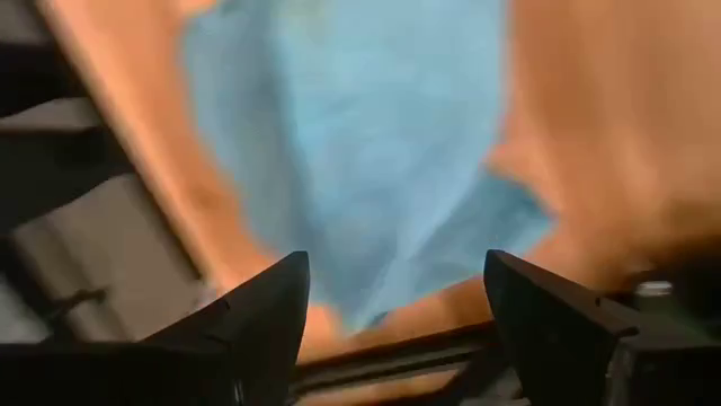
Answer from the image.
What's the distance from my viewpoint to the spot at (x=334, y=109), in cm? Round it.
24 cm
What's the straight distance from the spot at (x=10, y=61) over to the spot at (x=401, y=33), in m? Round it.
0.30 m
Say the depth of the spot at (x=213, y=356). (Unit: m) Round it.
0.05 m
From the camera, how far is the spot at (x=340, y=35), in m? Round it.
0.22 m
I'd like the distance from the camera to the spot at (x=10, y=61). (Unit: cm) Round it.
28 cm
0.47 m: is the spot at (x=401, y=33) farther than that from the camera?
No
